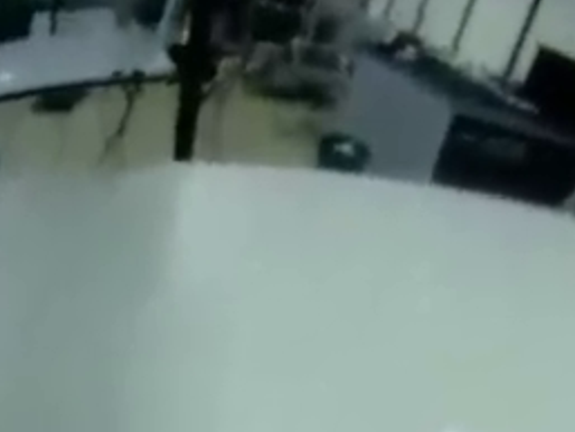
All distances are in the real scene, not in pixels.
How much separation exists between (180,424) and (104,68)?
1.516ft

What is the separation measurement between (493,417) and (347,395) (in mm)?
121

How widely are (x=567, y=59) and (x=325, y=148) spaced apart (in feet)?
6.747

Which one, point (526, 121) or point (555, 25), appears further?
point (555, 25)

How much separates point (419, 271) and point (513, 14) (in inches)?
166.66

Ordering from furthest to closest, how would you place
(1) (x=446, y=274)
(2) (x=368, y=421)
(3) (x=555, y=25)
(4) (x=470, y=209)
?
(3) (x=555, y=25), (4) (x=470, y=209), (1) (x=446, y=274), (2) (x=368, y=421)

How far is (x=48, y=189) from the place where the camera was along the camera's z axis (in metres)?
0.530

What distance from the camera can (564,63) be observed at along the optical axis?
9.790 ft

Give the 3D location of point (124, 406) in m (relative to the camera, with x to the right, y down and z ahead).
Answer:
(-0.110, 0.116, 0.280)

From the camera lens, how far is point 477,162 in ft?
7.010

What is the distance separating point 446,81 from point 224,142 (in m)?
1.381

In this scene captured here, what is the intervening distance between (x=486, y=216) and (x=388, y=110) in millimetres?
1817

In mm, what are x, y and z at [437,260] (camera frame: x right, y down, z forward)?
(171, 48, 526)

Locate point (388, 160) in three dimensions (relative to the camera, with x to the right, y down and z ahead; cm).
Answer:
(50.4, -30.1, 241.4)

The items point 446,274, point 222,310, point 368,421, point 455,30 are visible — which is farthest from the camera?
point 455,30

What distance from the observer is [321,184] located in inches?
25.70

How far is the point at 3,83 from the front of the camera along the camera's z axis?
519 mm

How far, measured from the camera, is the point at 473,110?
1.992m

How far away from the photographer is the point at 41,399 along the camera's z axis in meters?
0.272

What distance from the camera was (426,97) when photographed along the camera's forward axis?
84.18 inches

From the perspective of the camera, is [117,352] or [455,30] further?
[455,30]

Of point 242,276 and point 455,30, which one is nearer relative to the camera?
point 242,276

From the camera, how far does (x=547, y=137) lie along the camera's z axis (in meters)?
2.097
